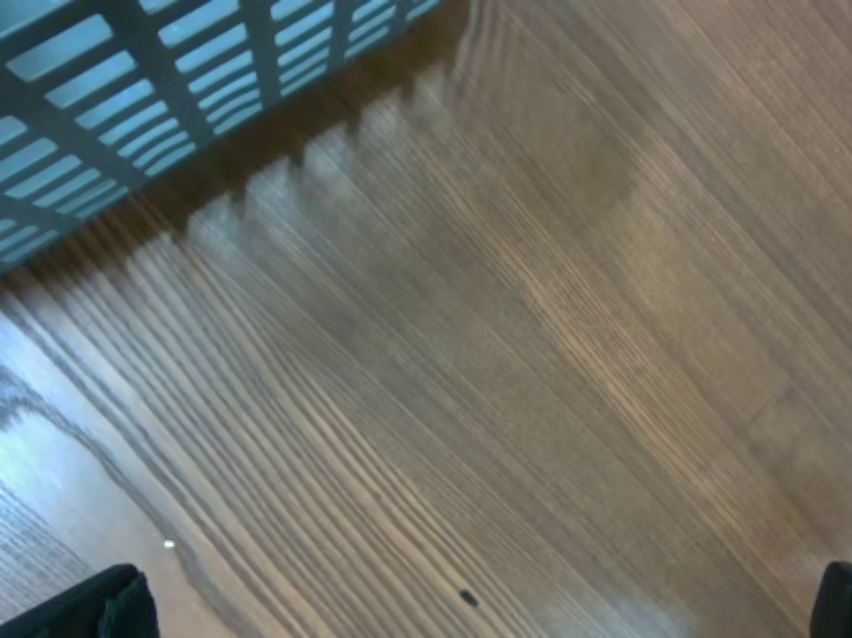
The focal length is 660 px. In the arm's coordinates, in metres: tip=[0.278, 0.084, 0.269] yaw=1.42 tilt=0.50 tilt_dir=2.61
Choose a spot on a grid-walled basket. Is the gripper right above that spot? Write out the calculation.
Grid-walled basket: at (21, 104)
Going straight down, the gripper lands at: (382, 428)
Offset right in the image ≈ -0.108 m
Offset up in the image ≈ 0.106 m
Image right, in the arm's axes = (cos(yaw), sin(yaw)) = (cos(1.42), sin(1.42)) = (0.150, 0.989)
Image up, in the arm's axes = (-sin(yaw), cos(yaw)) = (-0.989, 0.150)
Move = offset right * image right + offset up * image up = -0.108 * (0.150, 0.989) + 0.106 * (-0.989, 0.150) = (-0.121, -0.091) m
Goal = tip + move = (0.278, 0.084) + (-0.121, -0.091) = (0.157, -0.007) m
Distance to move = sqrt((-0.121)^2 + (-0.091)^2) = 0.151 m
Lined up (within 0.02 m)? 0.151 >= 0.02, so no
